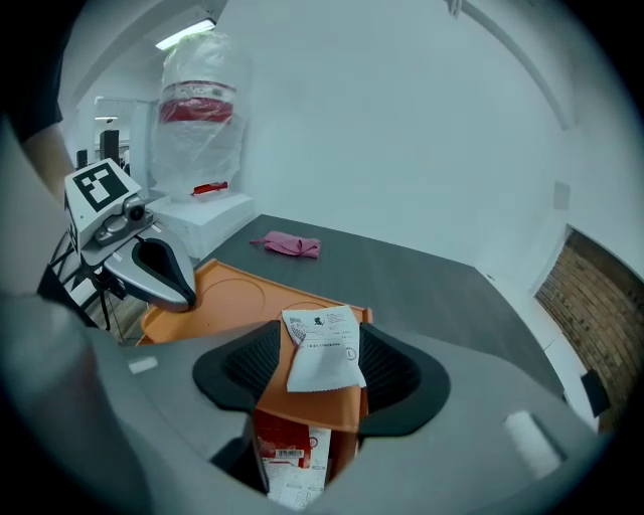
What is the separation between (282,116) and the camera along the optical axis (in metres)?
0.42

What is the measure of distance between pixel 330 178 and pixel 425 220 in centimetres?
43.5

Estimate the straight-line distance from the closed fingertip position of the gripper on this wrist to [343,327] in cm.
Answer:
6.4

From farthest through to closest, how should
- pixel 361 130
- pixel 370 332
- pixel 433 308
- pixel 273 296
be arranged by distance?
pixel 361 130, pixel 433 308, pixel 273 296, pixel 370 332

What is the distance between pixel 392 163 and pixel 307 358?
2.012ft

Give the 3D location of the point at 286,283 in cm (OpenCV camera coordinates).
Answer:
(-7.4, 6.5, 31.3)

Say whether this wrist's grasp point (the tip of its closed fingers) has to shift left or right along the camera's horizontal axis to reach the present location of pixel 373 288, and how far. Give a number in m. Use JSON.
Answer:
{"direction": "right", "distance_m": 0.135}

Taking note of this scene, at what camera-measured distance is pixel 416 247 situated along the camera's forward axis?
641mm

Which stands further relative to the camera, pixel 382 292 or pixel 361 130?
pixel 361 130

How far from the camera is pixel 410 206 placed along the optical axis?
0.55 m

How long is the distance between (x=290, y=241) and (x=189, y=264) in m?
0.28

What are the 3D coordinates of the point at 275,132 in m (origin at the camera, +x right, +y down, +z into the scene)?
(-0.165, -0.429, 0.450)

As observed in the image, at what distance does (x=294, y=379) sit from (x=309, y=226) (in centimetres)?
54.1

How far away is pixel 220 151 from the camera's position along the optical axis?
31.1 centimetres

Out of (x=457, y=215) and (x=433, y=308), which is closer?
(x=433, y=308)

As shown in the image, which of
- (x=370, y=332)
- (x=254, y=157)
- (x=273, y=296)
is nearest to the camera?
(x=370, y=332)

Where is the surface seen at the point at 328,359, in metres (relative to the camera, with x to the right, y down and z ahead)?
(0.006, 0.090, 0.112)

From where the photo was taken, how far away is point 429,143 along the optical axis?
16.52 inches

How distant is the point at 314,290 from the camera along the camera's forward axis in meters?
0.31

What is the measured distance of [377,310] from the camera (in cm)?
29.7

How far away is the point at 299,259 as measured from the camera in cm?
39.7

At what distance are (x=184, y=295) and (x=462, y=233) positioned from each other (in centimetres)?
95.0

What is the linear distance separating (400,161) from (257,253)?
573mm

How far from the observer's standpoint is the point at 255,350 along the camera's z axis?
0.216 ft

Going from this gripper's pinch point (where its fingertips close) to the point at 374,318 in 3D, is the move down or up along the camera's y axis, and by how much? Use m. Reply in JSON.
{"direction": "down", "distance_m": 0.076}

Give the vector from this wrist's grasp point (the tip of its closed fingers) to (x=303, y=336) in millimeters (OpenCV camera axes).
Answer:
(-11, 29, 30)

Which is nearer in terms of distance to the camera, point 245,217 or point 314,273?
point 314,273
